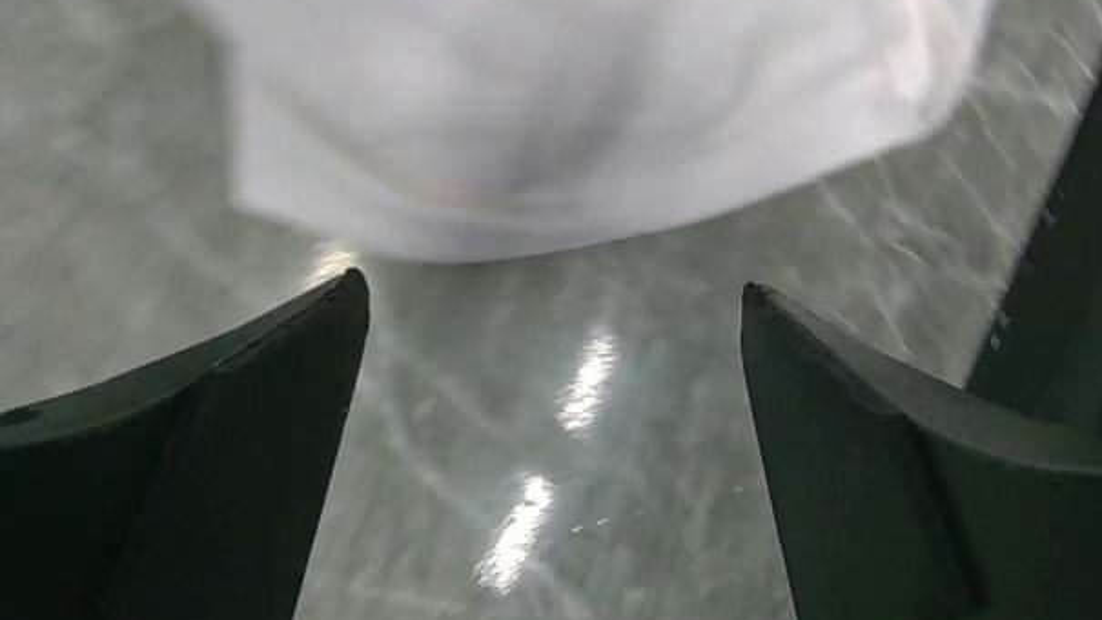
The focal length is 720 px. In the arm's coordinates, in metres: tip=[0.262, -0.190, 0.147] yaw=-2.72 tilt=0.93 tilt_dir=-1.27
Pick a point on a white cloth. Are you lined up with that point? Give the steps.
White cloth: pixel (512, 2)
Where the gripper would land if lowered straight down: (515, 268)
Error right in the picture ≈ -0.005 m
Error up in the picture ≈ 0.090 m
Picture right, in the arm's axes = (cos(yaw), sin(yaw)) = (cos(-2.72), sin(-2.72)) = (-0.912, -0.409)
Picture up, in the arm's axes = (-sin(yaw), cos(yaw)) = (0.409, -0.912)
Move = error right × picture right + error up × picture up = -0.005 × (-0.912, -0.409) + 0.090 × (0.409, -0.912) = (0.041, -0.080) m
New position = tip + move = (0.262, -0.190) + (0.041, -0.080) = (0.303, -0.270) m
Length of the move = √(0.041² + (-0.080)²) = 0.090 m
Lined up (within 0.02 m)? 0.090 ≥ 0.02, so no
